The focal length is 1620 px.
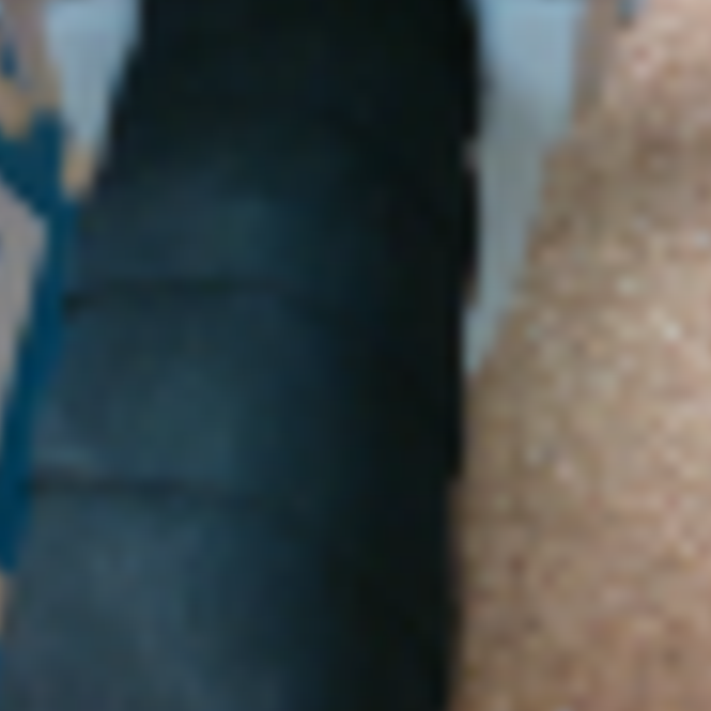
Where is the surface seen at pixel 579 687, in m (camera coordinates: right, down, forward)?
(0.036, 0.053, 0.263)

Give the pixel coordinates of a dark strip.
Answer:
[224, 409]

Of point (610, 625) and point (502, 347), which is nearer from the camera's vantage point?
point (610, 625)

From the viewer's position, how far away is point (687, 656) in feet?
0.841

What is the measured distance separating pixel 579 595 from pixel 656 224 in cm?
7.7

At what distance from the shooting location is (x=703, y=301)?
29.3 centimetres

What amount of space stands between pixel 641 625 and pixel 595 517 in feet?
0.074

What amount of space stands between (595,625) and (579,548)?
1.5 centimetres

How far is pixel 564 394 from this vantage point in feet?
0.969

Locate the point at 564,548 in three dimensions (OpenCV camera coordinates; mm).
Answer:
(35, 33, 278)

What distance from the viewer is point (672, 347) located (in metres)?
0.290

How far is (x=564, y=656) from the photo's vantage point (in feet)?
0.875

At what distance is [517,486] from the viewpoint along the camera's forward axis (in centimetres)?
28.9

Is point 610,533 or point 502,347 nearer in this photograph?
point 610,533

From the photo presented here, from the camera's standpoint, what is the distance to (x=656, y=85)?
32.7 cm

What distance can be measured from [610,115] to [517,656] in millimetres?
116

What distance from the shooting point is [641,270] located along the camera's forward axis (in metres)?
0.303
